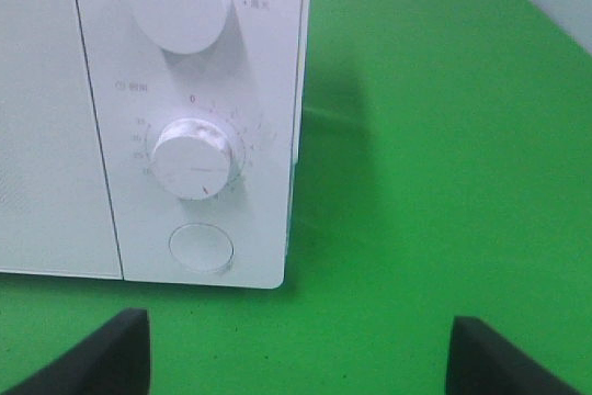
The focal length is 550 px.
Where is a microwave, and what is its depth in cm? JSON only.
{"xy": [127, 96], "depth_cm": 25.4}
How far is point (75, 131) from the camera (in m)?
0.265
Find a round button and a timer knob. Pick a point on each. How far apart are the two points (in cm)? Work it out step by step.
Round button: pixel (201, 247), depth ≈ 30.5 cm
Timer knob: pixel (181, 2), depth ≈ 21.3 cm
Gap in the image plane ≈ 10.2 cm
Depth gap = 30.5 − 21.3 = 9.2 cm
Distance = √(gap in the image plane² + depth gap²) = √(10.2² + 9.2²) = 13.7 cm
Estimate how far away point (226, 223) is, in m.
0.295
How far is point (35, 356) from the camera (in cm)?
29.7
